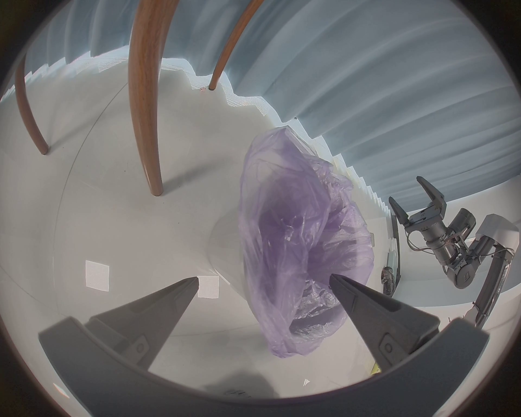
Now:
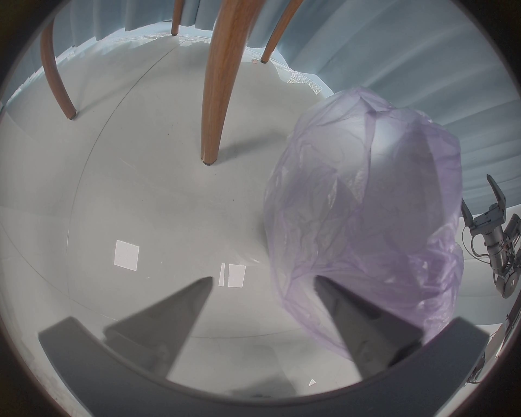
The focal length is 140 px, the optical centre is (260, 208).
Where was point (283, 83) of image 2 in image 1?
[229, 109]
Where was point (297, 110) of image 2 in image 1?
[240, 135]
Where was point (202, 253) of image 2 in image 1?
[158, 267]
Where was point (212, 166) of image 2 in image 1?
[160, 197]
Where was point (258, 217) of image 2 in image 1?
[201, 235]
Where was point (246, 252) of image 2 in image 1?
[193, 264]
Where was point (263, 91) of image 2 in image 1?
[208, 120]
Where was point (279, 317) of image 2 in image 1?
[230, 317]
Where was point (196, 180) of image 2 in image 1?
[149, 209]
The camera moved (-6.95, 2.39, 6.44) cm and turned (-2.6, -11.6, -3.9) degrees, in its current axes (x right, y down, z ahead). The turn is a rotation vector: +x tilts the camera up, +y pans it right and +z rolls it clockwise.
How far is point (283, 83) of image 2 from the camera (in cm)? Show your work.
In image 1: (229, 109)
Lens distortion: too large to triangulate
Depth by eye ≈ 33.8 cm
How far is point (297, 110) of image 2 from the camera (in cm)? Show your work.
In image 1: (240, 135)
Lens distortion: too large to triangulate
Depth by eye ≈ 33.7 cm
